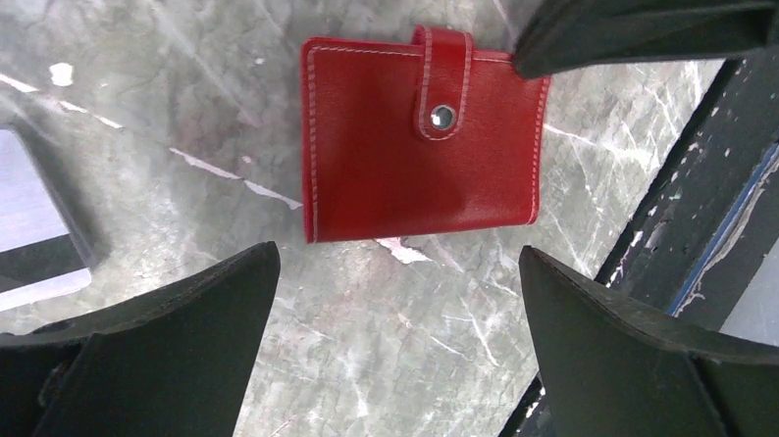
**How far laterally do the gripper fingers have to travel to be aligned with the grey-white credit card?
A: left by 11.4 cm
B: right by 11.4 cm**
A

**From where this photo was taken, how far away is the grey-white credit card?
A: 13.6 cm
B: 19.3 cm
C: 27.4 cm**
A

